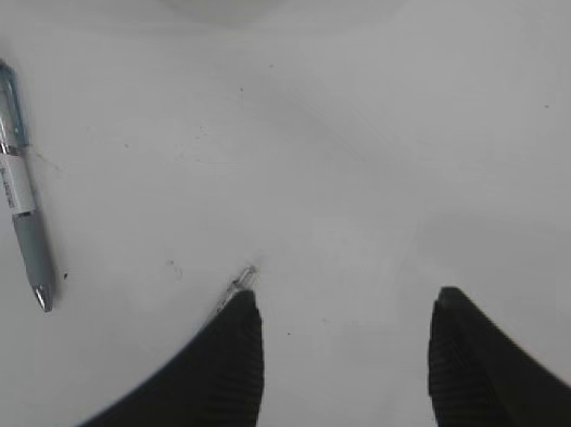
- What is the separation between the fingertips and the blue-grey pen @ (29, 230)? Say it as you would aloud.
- nine inches
